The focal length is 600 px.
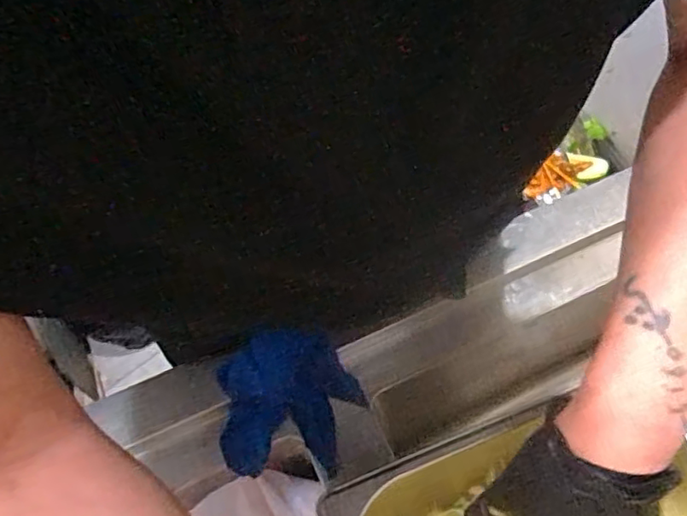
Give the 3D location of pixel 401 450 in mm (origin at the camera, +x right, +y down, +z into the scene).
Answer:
(58, 187, 575)

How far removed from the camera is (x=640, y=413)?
0.288 m

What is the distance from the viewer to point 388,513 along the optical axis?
1.579 ft

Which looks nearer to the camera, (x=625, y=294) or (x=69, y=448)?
(x=69, y=448)

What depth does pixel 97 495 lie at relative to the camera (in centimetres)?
27.4

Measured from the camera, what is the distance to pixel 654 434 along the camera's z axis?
289 mm

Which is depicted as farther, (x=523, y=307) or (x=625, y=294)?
(x=523, y=307)

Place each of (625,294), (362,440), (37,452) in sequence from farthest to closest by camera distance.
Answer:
(362,440) → (625,294) → (37,452)

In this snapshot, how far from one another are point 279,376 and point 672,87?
418 millimetres

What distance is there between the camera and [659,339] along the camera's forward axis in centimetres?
28.8

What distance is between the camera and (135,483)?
0.290m

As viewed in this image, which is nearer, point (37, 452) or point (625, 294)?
point (37, 452)

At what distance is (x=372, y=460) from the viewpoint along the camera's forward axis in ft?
1.867

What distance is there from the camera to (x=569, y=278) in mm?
624

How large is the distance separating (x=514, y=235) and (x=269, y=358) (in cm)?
28.8

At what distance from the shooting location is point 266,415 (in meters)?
0.578

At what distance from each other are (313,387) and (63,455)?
332 mm

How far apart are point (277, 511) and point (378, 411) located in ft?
0.450

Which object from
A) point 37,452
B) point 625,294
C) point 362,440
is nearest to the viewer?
point 37,452

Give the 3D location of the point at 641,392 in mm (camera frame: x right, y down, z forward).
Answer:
(153, 69, 288)

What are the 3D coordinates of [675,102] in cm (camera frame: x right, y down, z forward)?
(18.3, -8.6, 31.1)

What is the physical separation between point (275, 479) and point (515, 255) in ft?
1.112

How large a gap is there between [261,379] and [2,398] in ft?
1.112
